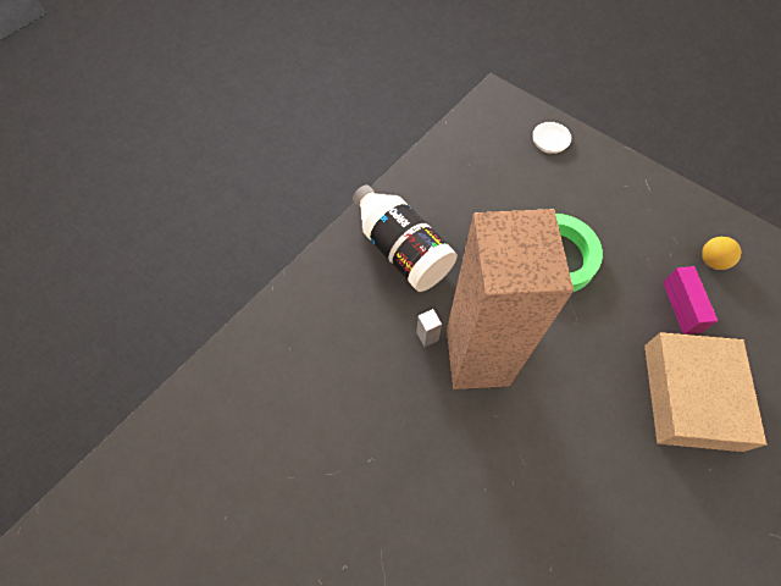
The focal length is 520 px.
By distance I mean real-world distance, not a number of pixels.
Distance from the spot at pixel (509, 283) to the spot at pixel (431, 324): 21.0 centimeters
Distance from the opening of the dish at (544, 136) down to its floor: 0.8 centimeters
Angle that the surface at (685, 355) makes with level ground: 0°
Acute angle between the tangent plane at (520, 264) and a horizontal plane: 0°
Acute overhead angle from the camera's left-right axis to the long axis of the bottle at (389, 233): 51°
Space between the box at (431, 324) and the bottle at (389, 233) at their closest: 4.3 centimeters
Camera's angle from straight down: 27°
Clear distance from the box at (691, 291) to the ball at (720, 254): 3.6 centimeters
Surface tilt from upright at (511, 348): 0°
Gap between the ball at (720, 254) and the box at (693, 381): 10.8 centimeters
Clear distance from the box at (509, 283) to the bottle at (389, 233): 5.8 centimeters
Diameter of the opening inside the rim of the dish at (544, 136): 5.2 centimeters
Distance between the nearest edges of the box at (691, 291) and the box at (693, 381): 1.9 centimeters
